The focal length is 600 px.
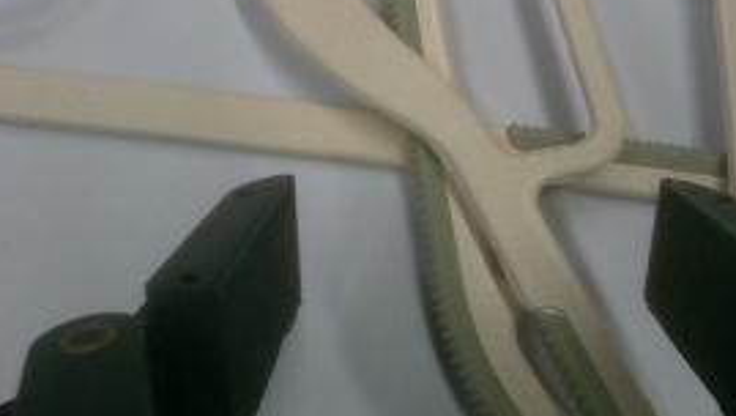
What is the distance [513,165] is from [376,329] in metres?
0.043

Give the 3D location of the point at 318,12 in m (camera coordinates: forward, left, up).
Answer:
(0.126, 0.010, 0.042)

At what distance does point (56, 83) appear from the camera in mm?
130

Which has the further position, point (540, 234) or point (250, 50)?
point (250, 50)

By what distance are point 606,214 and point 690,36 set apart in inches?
1.95

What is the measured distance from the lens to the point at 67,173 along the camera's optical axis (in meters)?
0.128

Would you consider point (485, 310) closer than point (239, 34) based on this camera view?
Yes

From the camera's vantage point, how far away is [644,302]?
11.8 cm

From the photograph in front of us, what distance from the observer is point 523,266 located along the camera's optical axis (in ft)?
0.364

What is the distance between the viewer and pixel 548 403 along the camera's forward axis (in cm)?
10.9

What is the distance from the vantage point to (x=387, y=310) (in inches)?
4.70

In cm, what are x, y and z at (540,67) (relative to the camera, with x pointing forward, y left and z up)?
(13.0, -3.9, 3.2)

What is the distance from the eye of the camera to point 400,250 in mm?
122

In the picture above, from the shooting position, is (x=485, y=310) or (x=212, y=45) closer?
(x=485, y=310)

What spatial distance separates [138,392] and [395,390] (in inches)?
2.60

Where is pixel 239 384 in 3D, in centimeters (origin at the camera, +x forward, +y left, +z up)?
(7.3, 1.5, -2.1)

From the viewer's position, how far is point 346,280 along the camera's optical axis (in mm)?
121

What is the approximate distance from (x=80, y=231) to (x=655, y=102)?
0.411 feet

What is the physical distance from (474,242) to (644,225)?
0.037 m

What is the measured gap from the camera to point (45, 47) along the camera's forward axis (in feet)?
0.443
